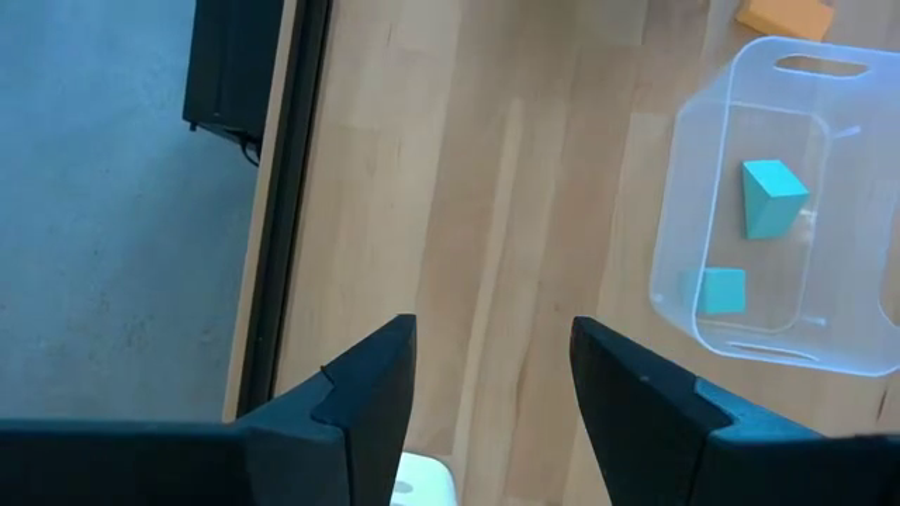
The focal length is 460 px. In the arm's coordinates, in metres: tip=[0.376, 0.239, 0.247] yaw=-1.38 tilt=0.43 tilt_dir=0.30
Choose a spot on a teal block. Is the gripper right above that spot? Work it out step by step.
Teal block: pixel (776, 194)
Going straight down, the gripper lands at: (484, 310)
Error right in the picture ~ 0.210 m
Error up in the picture ~ 0.083 m
Picture right, in the arm's axes = (cos(yaw), sin(yaw)) = (cos(-1.38), sin(-1.38)) = (0.190, -0.982)
Picture up, in the arm's axes = (-sin(yaw), cos(yaw)) = (0.982, 0.190)
Move = error right * picture right + error up * picture up = 0.210 * (0.190, -0.982) + 0.083 * (0.982, 0.190) = (0.121, -0.190) m
Target = tip + move = (0.376, 0.239) + (0.121, -0.190) = (0.497, 0.049) m
Distance to move = sqrt(0.121**2 + (-0.190)**2) = 0.225 m
Lined up (within 0.02 m)? 0.225 >= 0.02, so no
